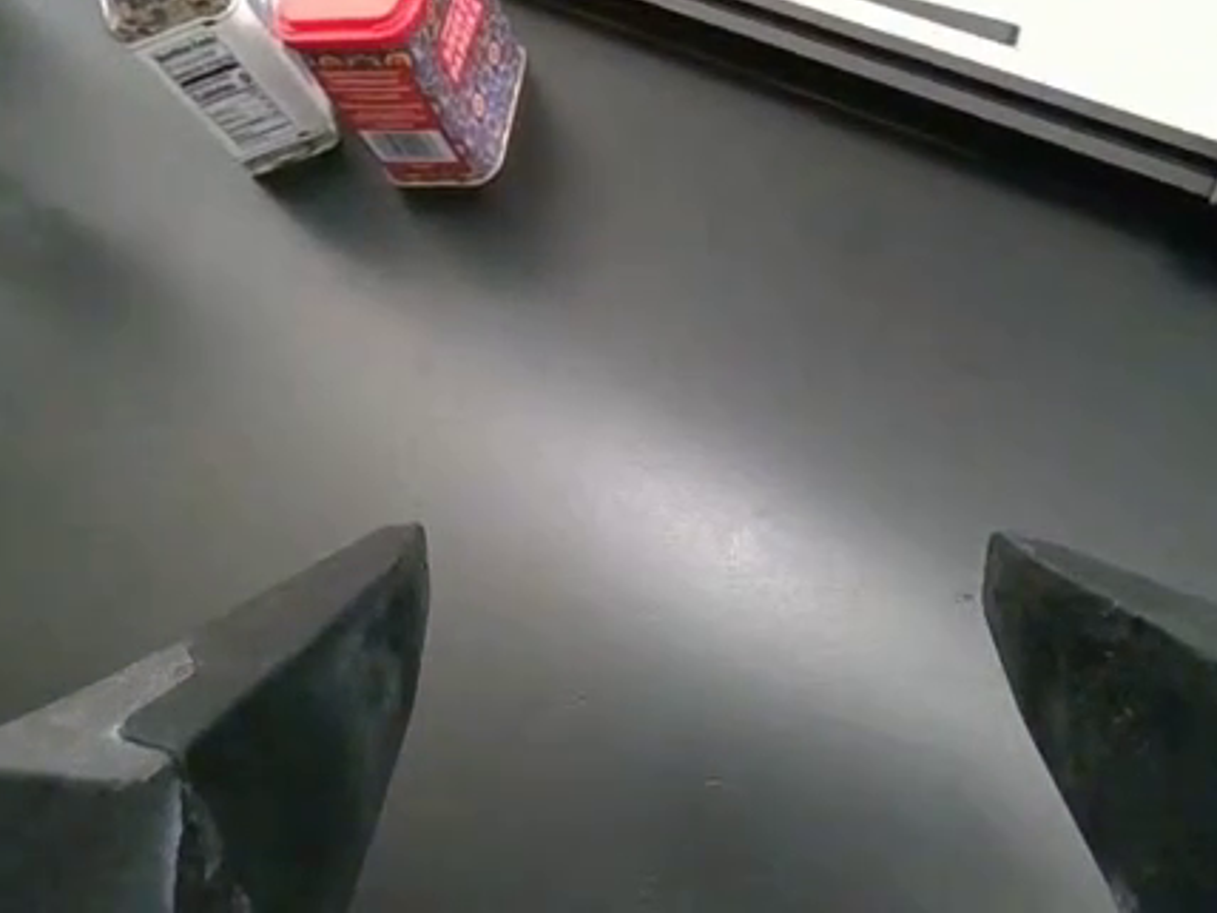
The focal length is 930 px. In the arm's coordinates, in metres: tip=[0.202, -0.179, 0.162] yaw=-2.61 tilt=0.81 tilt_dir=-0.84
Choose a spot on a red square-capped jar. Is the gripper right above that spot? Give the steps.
Red square-capped jar: at (393, 18)
Going straight down, the gripper lands at: (787, 718)
Error right in the image ~ -0.099 m
Error up in the image ~ 0.191 m
Image right, in the arm's axes = (cos(yaw), sin(yaw)) = (cos(-2.61), sin(-2.61)) = (-0.862, -0.507)
Image up, in the arm's axes = (-sin(yaw), cos(yaw)) = (0.507, -0.862)
Move = error right * image right + error up * image up = -0.099 * (-0.862, -0.507) + 0.191 * (0.507, -0.862) = (0.182, -0.114) m
Target = tip + move = (0.202, -0.179) + (0.182, -0.114) = (0.384, -0.293) m
Distance to move = sqrt(0.182**2 + (-0.114)**2) = 0.215 m
Lined up (within 0.02 m)? 0.215 >= 0.02, so no
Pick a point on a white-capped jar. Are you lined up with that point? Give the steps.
White-capped jar: at (174, 1)
Going straight down, the gripper lands at: (787, 718)
Error right in the image ~ -0.175 m
Error up in the image ~ 0.212 m
Image right, in the arm's axes = (cos(yaw), sin(yaw)) = (cos(-2.61), sin(-2.61)) = (-0.862, -0.507)
Image up, in the arm's axes = (-sin(yaw), cos(yaw)) = (0.507, -0.862)
Move = error right * image right + error up * image up = -0.175 * (-0.862, -0.507) + 0.212 * (0.507, -0.862) = (0.258, -0.094) m
Target = tip + move = (0.202, -0.179) + (0.258, -0.094) = (0.460, -0.273) m
Distance to move = sqrt(0.258**2 + (-0.094)**2) = 0.275 m
Lined up (within 0.02 m)? 0.275 >= 0.02, so no
